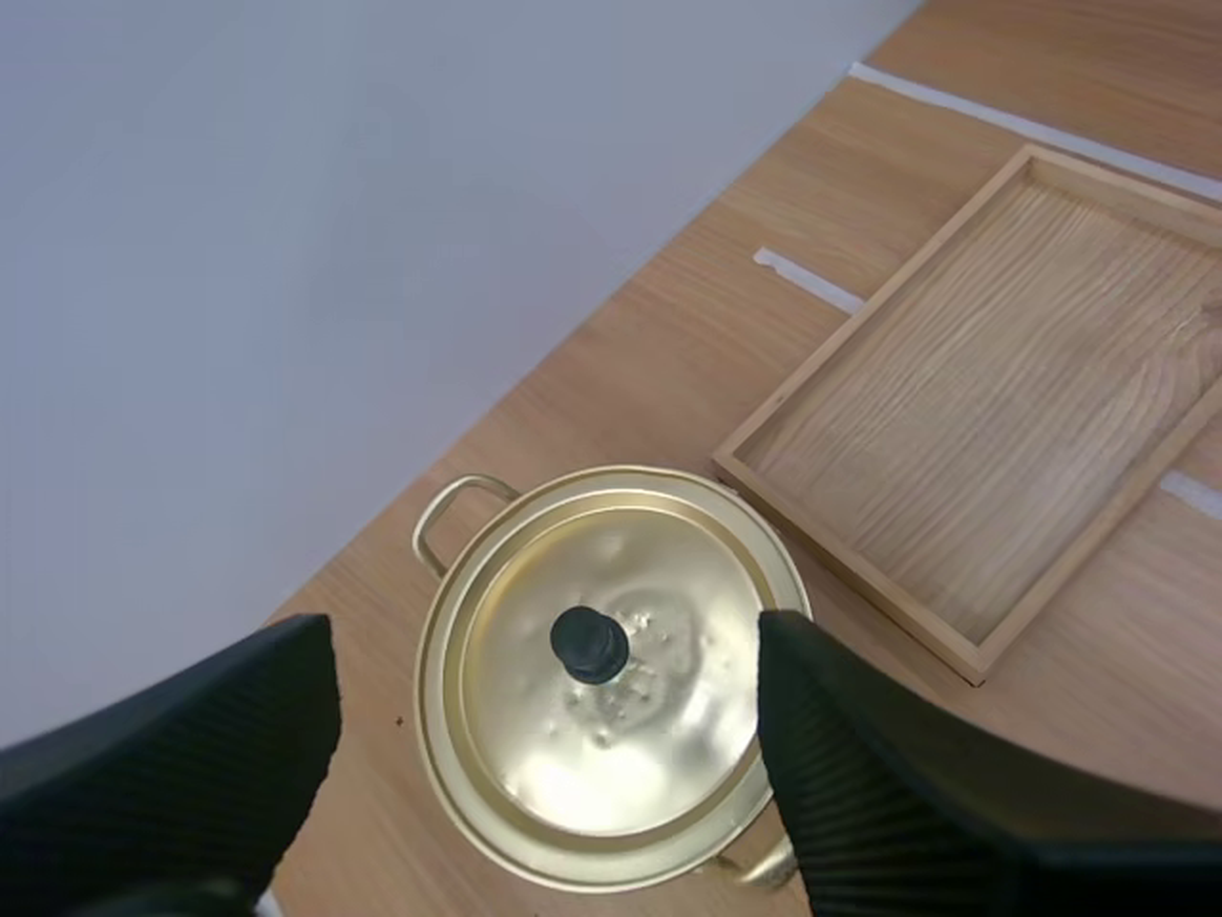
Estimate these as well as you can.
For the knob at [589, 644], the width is 0.034 meters.
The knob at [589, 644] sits 0.274 meters from the camera.
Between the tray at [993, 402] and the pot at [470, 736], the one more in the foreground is the pot.
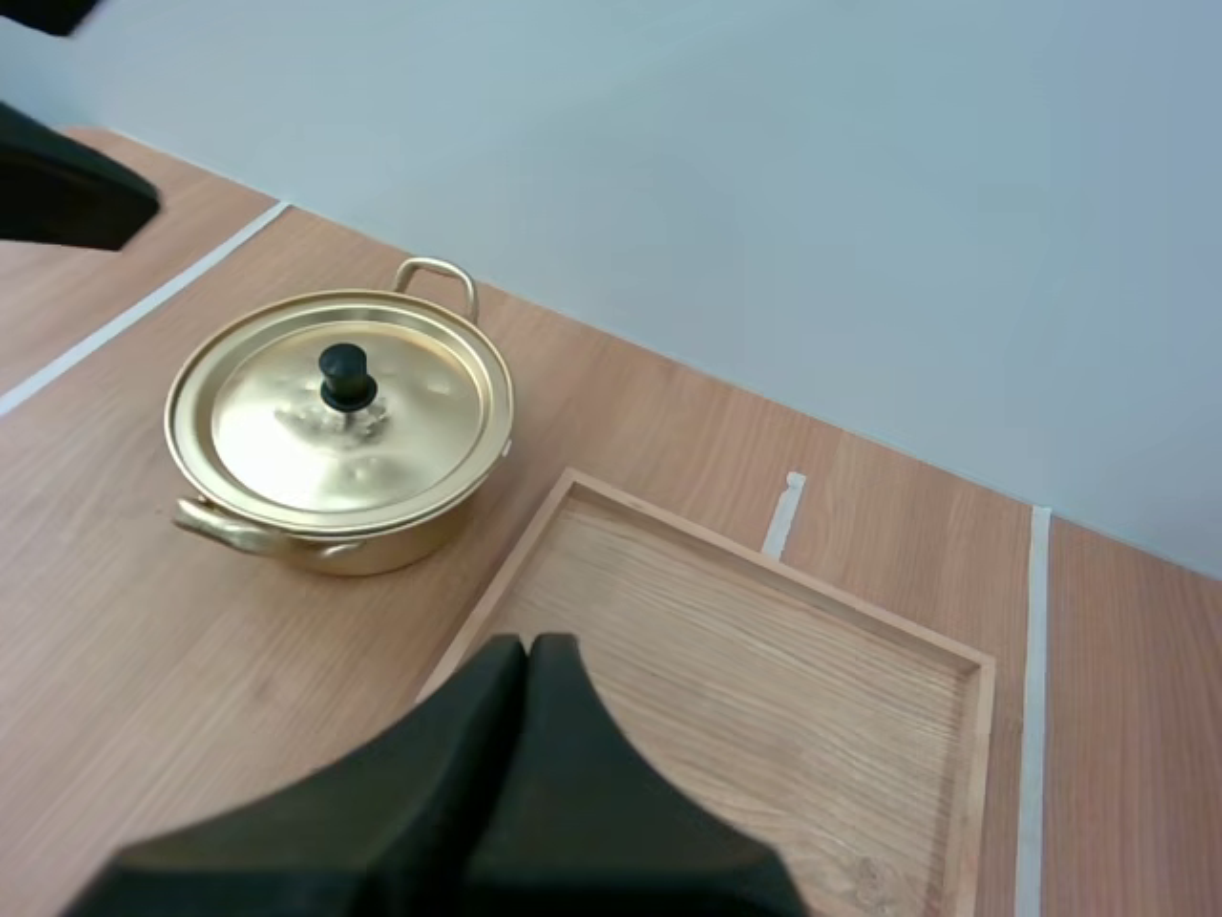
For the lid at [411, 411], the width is 0.168 meters.
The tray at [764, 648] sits 0.396 meters from the camera.
